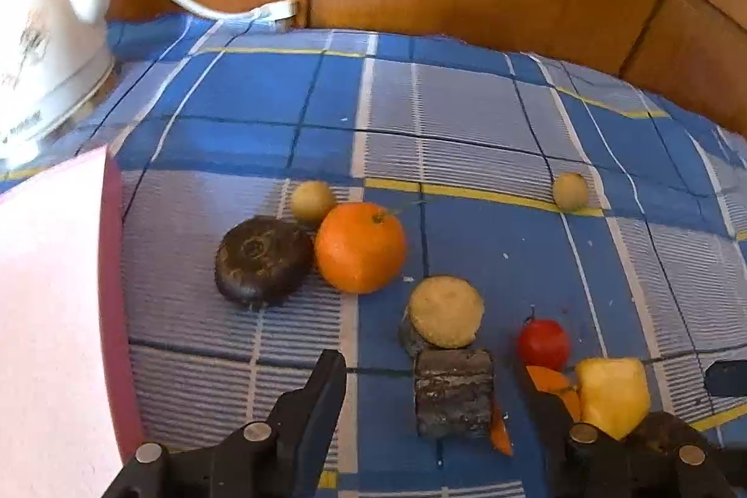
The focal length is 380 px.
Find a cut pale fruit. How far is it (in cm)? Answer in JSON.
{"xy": [445, 311], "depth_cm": 15.5}
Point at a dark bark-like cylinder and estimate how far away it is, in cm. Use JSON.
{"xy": [453, 392], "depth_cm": 13.3}
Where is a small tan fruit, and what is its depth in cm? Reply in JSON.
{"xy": [570, 190], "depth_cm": 22.7}
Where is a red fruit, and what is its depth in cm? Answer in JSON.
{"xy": [542, 342], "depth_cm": 15.9}
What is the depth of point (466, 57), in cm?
32.5
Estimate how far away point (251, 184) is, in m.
0.20
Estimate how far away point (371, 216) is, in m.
0.16
